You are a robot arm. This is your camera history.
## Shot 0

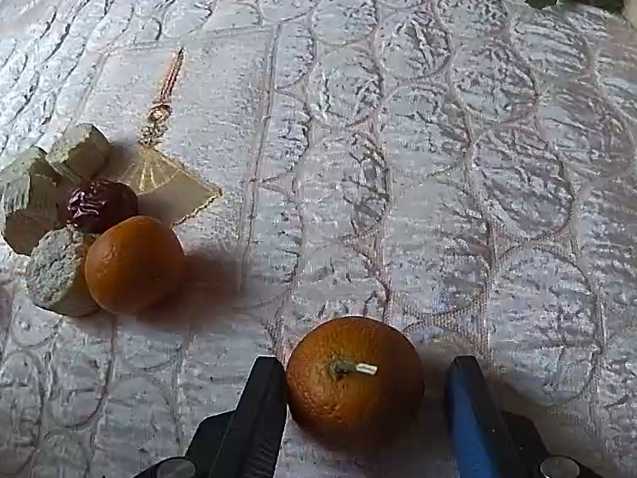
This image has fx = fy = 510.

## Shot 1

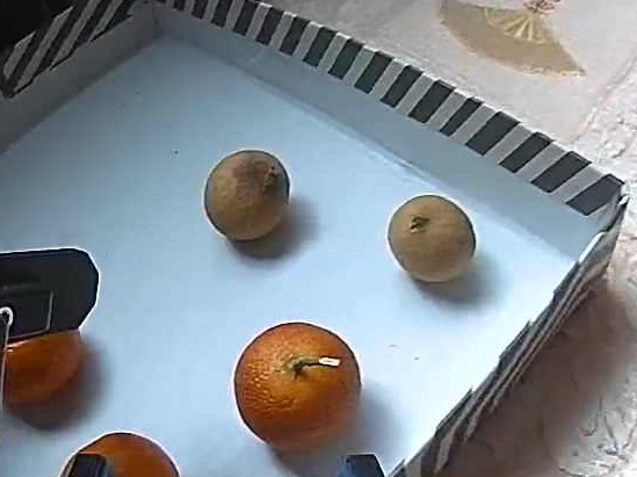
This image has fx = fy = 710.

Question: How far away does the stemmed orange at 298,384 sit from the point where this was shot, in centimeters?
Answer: 16

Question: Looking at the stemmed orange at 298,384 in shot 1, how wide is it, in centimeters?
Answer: 3

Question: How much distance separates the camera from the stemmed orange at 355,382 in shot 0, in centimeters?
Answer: 11

